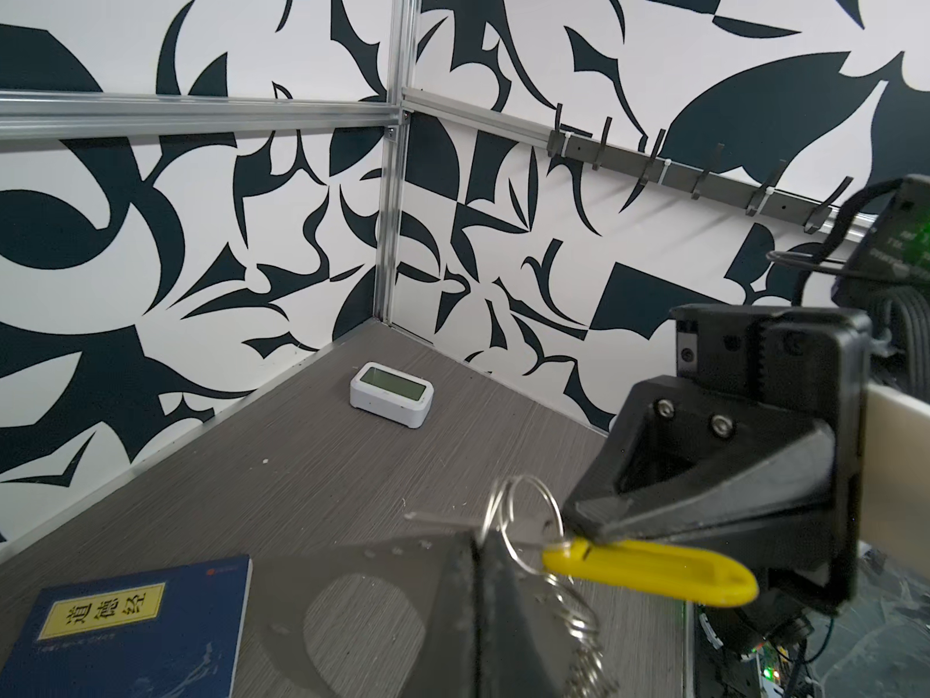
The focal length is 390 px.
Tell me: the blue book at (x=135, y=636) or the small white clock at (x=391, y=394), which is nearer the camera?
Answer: The blue book.
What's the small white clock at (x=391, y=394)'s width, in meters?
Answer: 0.081 meters
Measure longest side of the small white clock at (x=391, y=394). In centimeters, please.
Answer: around 14.1 centimeters
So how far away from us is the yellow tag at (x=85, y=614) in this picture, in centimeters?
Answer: 38.2 centimeters.
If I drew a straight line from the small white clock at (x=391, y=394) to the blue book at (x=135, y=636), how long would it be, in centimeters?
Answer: Roughly 39.0 centimeters.
